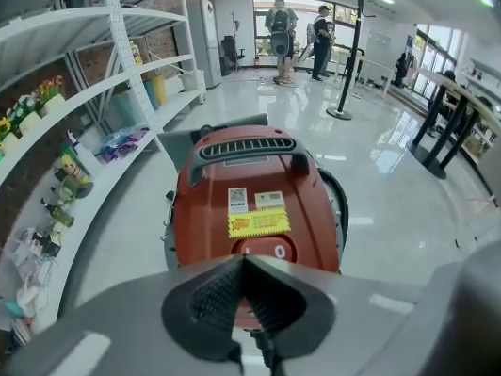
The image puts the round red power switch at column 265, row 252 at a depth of 5.0 inches.
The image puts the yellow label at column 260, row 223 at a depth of 5.4 inches.
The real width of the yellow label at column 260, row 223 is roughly 0.9 inches.
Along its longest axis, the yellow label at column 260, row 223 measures 2.3 inches.
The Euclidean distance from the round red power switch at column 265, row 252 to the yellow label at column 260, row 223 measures 1.1 inches.
